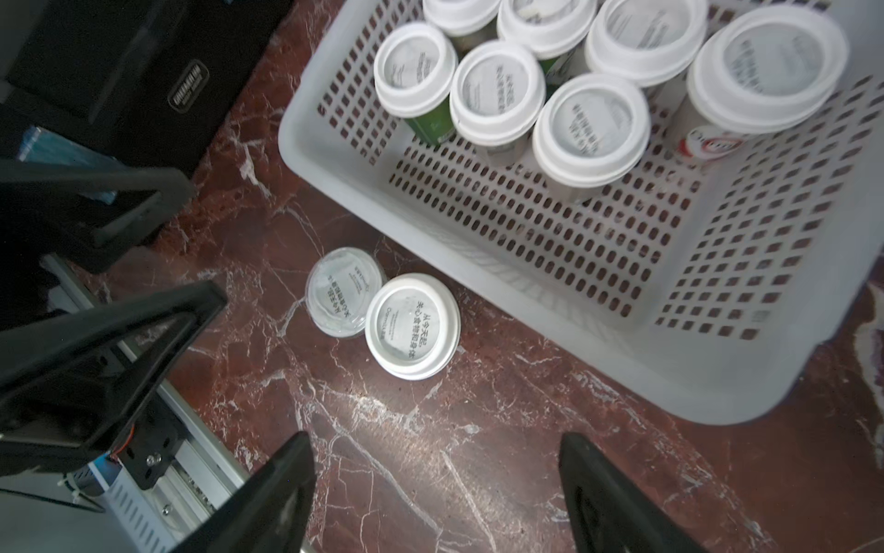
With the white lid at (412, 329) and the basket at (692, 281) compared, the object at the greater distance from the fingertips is the basket.
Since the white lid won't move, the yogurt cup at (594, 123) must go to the left in the image to meet it.
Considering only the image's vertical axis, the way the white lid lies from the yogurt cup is down.
